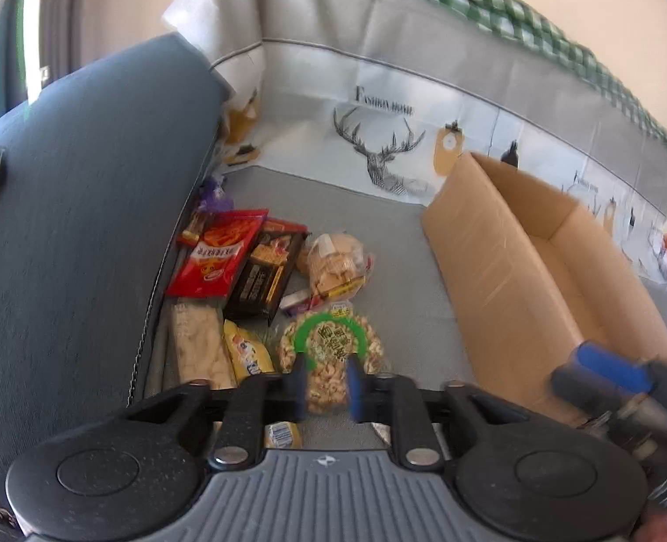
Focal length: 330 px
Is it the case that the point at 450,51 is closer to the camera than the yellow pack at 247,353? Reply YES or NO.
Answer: NO
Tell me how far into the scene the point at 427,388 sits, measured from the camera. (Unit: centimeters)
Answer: 27.6
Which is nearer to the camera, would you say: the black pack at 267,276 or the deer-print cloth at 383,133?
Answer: black pack
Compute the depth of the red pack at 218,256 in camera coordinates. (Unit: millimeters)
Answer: 292
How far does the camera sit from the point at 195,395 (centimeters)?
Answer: 7.9
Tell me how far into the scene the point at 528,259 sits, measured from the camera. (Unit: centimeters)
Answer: 25.3
